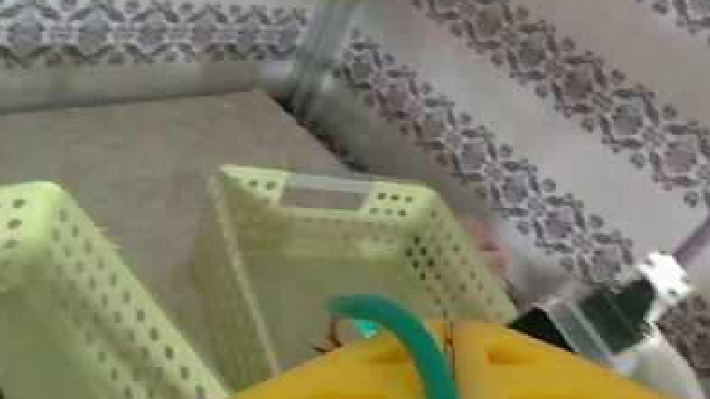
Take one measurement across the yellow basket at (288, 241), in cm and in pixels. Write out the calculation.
Physical size ≈ 21.5 cm
Opposite edges: (200, 286), (456, 222)
Size in the image = √((456 − 200)² + (286 − 222)²) = 264 px
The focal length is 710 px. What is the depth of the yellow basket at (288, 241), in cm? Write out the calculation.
Depth = focal length × physical size ÷ size in the image = 710 × 21.5 ÷ 264 = 57.8 cm
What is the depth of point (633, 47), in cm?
66.7
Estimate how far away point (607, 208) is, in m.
0.69
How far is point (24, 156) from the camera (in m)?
0.56
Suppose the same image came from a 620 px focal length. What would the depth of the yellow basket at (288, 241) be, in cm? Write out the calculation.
Depth = focal length × physical size ÷ size in the image = 620 × 21.5 ÷ 264 = 50.5 cm
